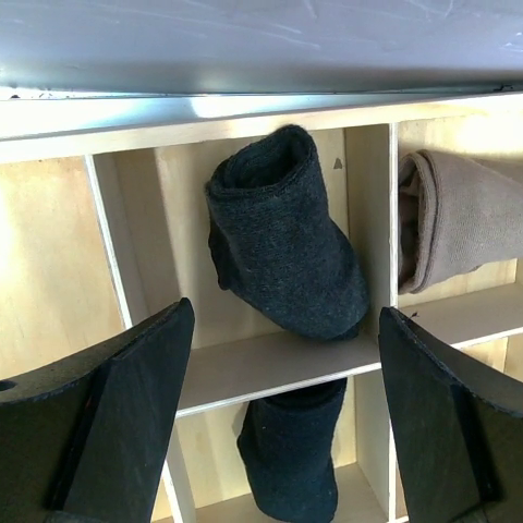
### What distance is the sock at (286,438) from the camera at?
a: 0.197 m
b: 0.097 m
a

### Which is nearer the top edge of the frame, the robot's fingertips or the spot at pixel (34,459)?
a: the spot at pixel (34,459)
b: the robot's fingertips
b

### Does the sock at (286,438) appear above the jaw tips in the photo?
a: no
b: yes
a

